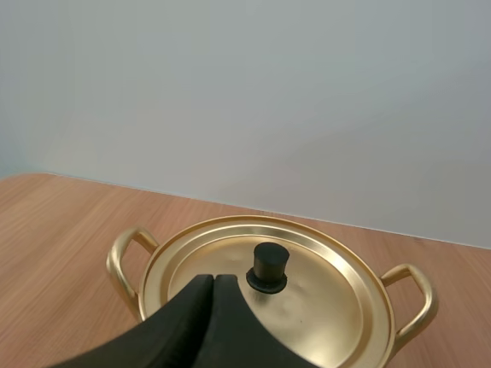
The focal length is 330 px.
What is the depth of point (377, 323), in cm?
21.3
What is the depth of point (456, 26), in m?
0.317
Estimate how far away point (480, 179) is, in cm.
39.1
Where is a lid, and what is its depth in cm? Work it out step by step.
Location: (332, 316)
Opposite edges: (161, 247), (392, 339)
Size in the image = √((392 - 161)² + (339 - 247)²) = 249 px
Physical size ≈ 16.7 cm
Distance from the camera = focal length × physical size / size in the image = 330 × 16.7 / 249 = 22.1 cm
